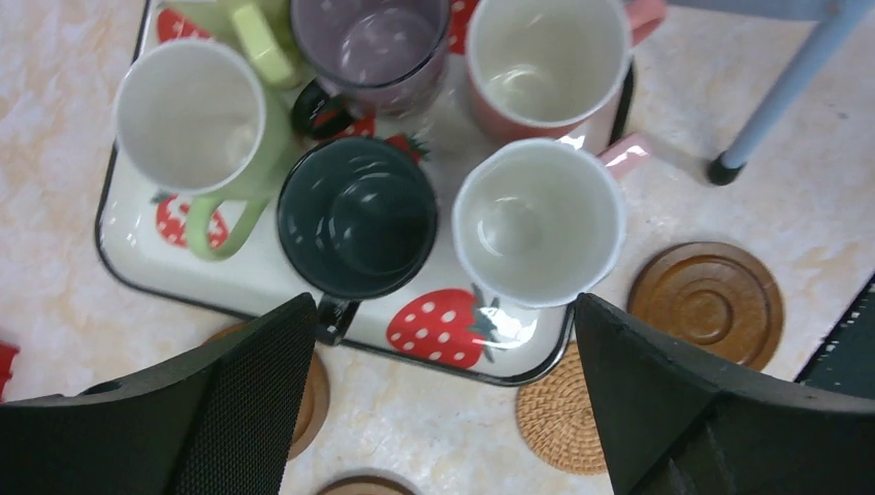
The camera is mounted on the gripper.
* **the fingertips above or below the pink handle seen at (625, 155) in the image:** Below
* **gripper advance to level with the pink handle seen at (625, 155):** 10.5 cm
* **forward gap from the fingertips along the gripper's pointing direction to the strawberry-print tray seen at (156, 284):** 11.6 cm
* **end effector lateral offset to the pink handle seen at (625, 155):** Right 9.4 cm
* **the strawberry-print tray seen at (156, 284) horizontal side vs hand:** Left
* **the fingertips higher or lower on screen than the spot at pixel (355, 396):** Higher
